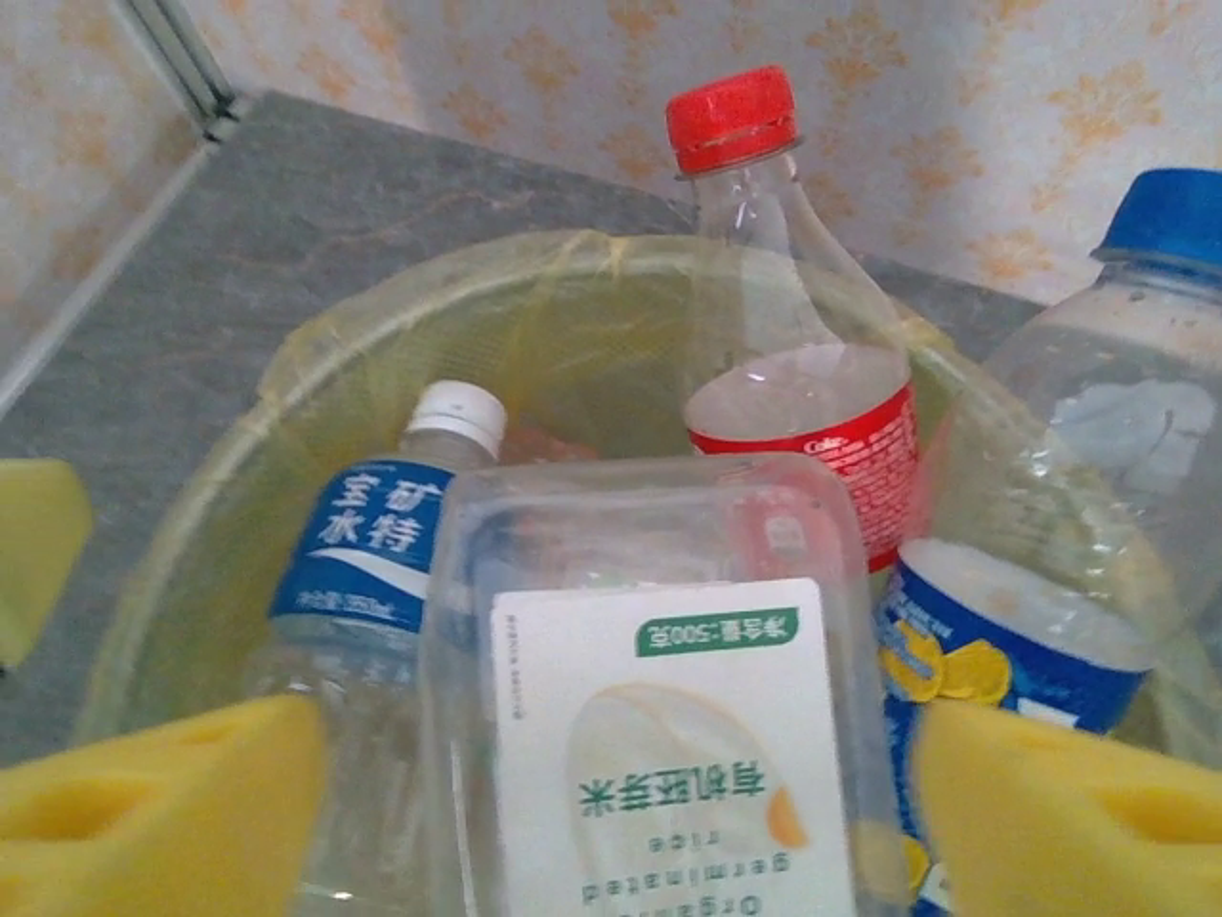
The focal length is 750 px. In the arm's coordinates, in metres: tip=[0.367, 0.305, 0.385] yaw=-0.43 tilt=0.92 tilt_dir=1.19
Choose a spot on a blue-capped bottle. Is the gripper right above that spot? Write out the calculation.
Blue-capped bottle: pixel (1070, 516)
Spot straight below the gripper: (637, 758)
Error right in the picture ≈ 0.092 m
Error up in the picture ≈ 0.047 m
Picture right, in the arm's axes = (cos(yaw), sin(yaw)) = (cos(-0.43), sin(-0.43)) = (0.909, -0.417)
Picture up, in the arm's axes = (-sin(yaw), cos(yaw)) = (0.417, 0.909)
Move = error right × picture right + error up × picture up = 0.092 × (0.909, -0.417) + 0.047 × (0.417, 0.909) = (0.103, 0.004) m
Target = tip + move = (0.367, 0.305) + (0.103, 0.004) = (0.470, 0.309) m
Distance to move = √(0.103² + 0.004²) = 0.103 m
Lined up (within 0.02 m)? 0.103 ≥ 0.02, so no
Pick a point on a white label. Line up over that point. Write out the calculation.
White label: pixel (659, 707)
Spot straight below the gripper: (637, 758)
Error right in the picture ≈ 0.004 m
Error up in the picture ≈ 0.008 m
Picture right, in the arm's axes = (cos(yaw), sin(yaw)) = (cos(-0.43), sin(-0.43)) = (0.909, -0.417)
Picture up, in the arm's axes = (-sin(yaw), cos(yaw)) = (0.417, 0.909)
Move = error right × picture right + error up × picture up = 0.004 × (0.909, -0.417) + 0.008 × (0.417, 0.909) = (0.007, 0.006) m
Target = tip + move = (0.367, 0.305) + (0.007, 0.006) = (0.374, 0.311) m
Distance to move = √(0.007² + 0.006²) = 0.009 m
Lined up before moving (within 0.02 m)? 0.009 < 0.02, so yes
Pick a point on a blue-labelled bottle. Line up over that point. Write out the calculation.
Blue-labelled bottle: pixel (373, 545)
Spot straight below the gripper: (637, 758)
Error right in the picture ≈ -0.071 m
Error up in the picture ≈ 0.056 m
Picture right, in the arm's axes = (cos(yaw), sin(yaw)) = (cos(-0.43), sin(-0.43)) = (0.909, -0.417)
Picture up, in the arm's axes = (-sin(yaw), cos(yaw)) = (0.417, 0.909)
Move = error right × picture right + error up × picture up = -0.071 × (0.909, -0.417) + 0.056 × (0.417, 0.909) = (-0.041, 0.081) m
Target = tip + move = (0.367, 0.305) + (-0.041, 0.081) = (0.326, 0.386) m
Distance to move = √((-0.041)² + 0.081²) = 0.091 m
Lined up before moving (within 0.02 m)? 0.091 ≥ 0.02, so no
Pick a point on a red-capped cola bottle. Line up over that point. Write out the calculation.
Red-capped cola bottle: pixel (802, 411)
Spot straight below the gripper: (637, 758)
Error right in the picture ≈ 0.041 m
Error up in the picture ≈ 0.080 m
Picture right, in the arm's axes = (cos(yaw), sin(yaw)) = (cos(-0.43), sin(-0.43)) = (0.909, -0.417)
Picture up, in the arm's axes = (-sin(yaw), cos(yaw)) = (0.417, 0.909)
Move = error right × picture right + error up × picture up = 0.041 × (0.909, -0.417) + 0.080 × (0.417, 0.909) = (0.071, 0.056) m
Target = tip + move = (0.367, 0.305) + (0.071, 0.056) = (0.438, 0.361) m
Distance to move = √(0.071² + 0.056²) = 0.090 m
Lined up before moving (within 0.02 m)? 0.090 ≥ 0.02, so no
